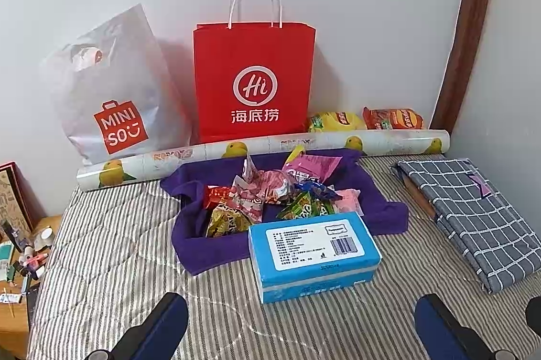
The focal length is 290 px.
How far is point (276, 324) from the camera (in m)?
0.34
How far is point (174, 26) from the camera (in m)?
0.47
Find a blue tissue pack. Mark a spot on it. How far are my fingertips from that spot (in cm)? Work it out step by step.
Where the fingertips would meet: at (300, 291), depth: about 13.1 cm
Blue tissue pack: at (314, 253), depth: about 35.3 cm
Ahead = object depth - fingertip depth = 35.3 - 13.1 = 22.2 cm
Right of the fingertips: about 1.6 cm
Down from the fingertips: about 1.1 cm
Total distance = sqrt(ahead^2 + right^2 + down^2) = sqrt(22.2^2 + 1.6^2 + 1.1^2) = 22.3 cm
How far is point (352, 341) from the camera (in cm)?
33.0
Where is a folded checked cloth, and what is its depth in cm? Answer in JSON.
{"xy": [473, 212], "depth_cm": 50.7}
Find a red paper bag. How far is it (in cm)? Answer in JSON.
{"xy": [254, 79], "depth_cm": 50.6}
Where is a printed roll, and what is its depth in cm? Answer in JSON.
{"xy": [275, 145], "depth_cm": 55.7}
